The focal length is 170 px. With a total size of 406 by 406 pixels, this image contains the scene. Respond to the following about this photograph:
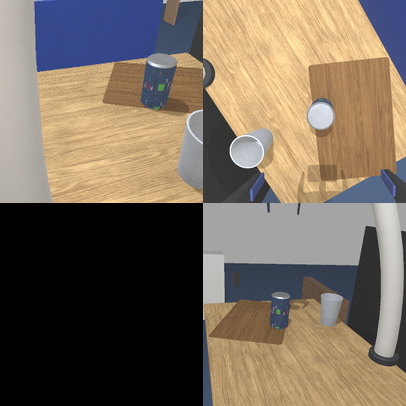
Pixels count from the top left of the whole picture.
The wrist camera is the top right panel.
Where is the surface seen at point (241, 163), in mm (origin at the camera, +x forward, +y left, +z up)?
(448, 151, -153)

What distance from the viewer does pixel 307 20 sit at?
1.615ft

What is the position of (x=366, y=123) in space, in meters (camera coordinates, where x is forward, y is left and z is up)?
(0.498, -0.190, -0.067)

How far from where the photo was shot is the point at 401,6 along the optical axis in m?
0.716

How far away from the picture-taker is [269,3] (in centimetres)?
50.2

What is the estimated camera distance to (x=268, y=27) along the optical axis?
50.9 cm

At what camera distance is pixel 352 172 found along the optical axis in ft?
1.703

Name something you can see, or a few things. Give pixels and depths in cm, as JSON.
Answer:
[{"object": "can", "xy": [321, 114], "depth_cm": 39.1}, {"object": "cup", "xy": [250, 148], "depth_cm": 51.2}]

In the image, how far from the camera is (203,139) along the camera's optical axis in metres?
0.776

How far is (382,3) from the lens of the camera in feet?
2.764

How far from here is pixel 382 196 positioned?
1.271m
